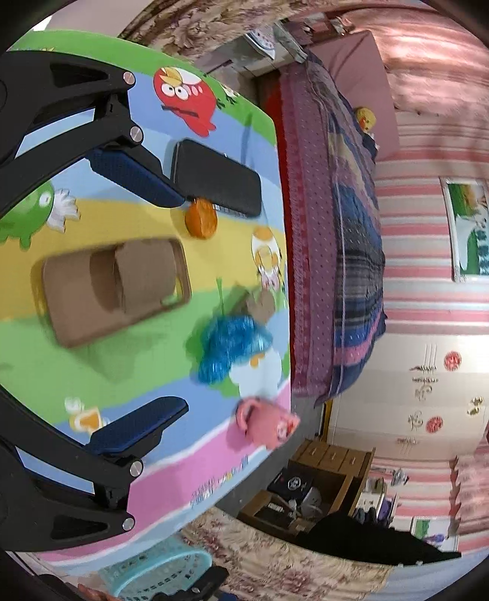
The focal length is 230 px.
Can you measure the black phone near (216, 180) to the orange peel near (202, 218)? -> approx. 0.066m
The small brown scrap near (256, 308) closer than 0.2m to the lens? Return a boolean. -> false
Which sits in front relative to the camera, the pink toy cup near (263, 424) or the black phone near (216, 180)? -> the black phone
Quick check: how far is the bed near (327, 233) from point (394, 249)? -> approx. 2.050m
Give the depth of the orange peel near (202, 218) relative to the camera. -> approx. 0.238m
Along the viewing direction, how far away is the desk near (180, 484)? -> approx. 0.228m
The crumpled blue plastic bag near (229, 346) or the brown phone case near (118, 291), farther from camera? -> the crumpled blue plastic bag
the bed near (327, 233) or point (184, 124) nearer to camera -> point (184, 124)
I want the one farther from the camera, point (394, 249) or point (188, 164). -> point (394, 249)
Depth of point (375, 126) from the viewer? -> approx. 1.662m
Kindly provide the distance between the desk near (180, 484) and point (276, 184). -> approx. 0.514m
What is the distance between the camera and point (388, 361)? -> approx. 2.008m
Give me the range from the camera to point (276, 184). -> approx. 0.397m
